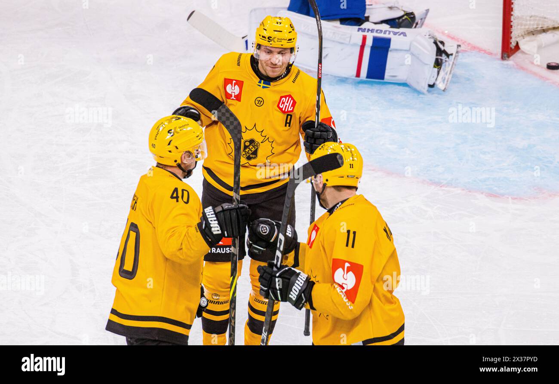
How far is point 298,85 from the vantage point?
21.4 feet

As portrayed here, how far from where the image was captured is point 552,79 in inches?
503

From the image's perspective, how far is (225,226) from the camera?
4984 millimetres

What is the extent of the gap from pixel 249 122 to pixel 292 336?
128cm

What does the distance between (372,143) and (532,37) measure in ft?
11.8

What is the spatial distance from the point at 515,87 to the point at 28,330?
6648 millimetres

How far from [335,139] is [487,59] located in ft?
23.9

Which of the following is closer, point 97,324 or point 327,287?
point 327,287

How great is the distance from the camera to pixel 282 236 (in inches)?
201

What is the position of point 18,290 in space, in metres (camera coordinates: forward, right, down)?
(7.46, -1.39, 0.53)

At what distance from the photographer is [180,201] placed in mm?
5031

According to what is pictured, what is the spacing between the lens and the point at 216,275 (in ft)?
21.6

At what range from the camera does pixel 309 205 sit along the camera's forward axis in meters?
9.27

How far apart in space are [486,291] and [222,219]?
2.99m

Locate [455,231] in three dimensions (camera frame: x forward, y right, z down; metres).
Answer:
(8.64, 1.09, 0.25)

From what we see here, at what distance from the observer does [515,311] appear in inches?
289

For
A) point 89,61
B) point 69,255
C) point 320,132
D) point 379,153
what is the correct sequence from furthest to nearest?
1. point 89,61
2. point 379,153
3. point 69,255
4. point 320,132

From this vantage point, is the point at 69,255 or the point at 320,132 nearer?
the point at 320,132

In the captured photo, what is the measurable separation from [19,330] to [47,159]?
3.25 metres

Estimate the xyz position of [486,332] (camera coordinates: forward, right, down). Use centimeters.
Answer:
(704, 104, 71)

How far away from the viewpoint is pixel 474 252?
326 inches
